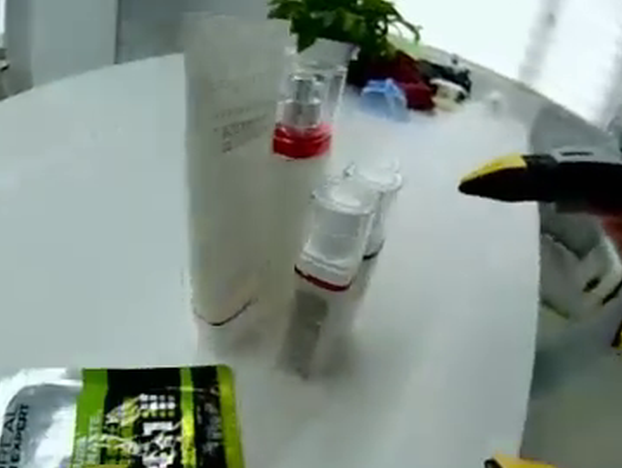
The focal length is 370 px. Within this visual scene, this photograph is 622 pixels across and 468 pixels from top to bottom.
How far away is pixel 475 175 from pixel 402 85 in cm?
74.3

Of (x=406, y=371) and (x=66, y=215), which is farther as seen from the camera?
(x=66, y=215)

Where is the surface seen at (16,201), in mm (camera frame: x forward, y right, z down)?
(312, -324, -56)

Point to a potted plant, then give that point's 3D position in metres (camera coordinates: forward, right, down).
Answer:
[345, 7], at (0.821, 0.090, -0.597)

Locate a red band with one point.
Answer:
(302, 141)

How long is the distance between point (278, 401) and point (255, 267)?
0.261ft

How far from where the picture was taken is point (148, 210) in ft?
1.080

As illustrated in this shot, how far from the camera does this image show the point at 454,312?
0.292m

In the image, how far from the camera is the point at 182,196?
1.172ft

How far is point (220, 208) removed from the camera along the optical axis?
0.156 m

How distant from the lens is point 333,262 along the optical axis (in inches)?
6.34

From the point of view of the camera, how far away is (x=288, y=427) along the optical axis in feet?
0.607

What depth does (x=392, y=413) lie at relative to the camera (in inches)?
8.04

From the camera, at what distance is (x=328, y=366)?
225 millimetres

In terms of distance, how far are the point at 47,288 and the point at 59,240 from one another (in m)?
0.062

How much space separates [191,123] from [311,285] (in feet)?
0.292

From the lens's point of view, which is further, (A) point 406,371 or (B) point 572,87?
(B) point 572,87

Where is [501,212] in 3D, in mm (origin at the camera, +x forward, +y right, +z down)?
(498, 283, -44)

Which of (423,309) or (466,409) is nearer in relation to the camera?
(466,409)

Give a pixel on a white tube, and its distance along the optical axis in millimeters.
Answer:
[227,160], 145 millimeters
